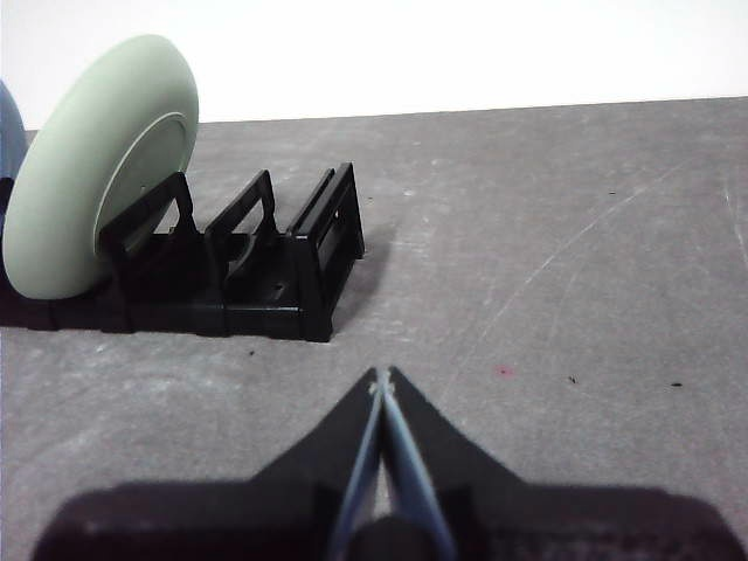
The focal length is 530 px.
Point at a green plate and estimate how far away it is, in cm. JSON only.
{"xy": [99, 164], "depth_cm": 30.1}
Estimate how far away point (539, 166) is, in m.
0.551
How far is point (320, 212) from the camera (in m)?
0.332
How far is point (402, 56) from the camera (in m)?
0.735
